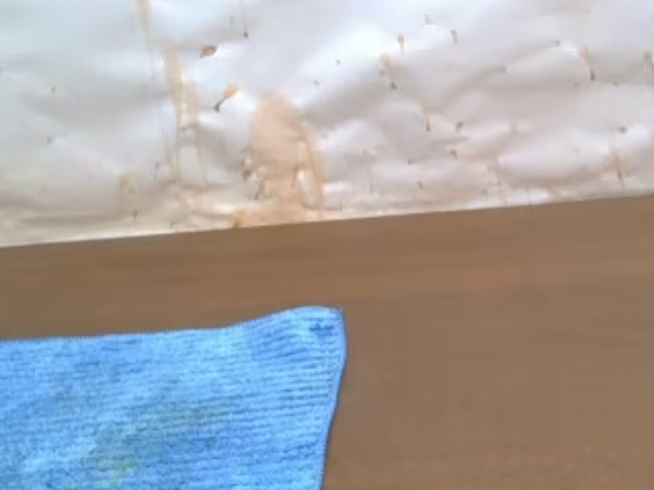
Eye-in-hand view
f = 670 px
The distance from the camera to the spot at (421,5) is 55.4 cm.
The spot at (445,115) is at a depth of 58.4 cm.
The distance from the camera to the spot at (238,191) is 63.7 cm.
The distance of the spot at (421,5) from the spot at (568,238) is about 22.7 cm.
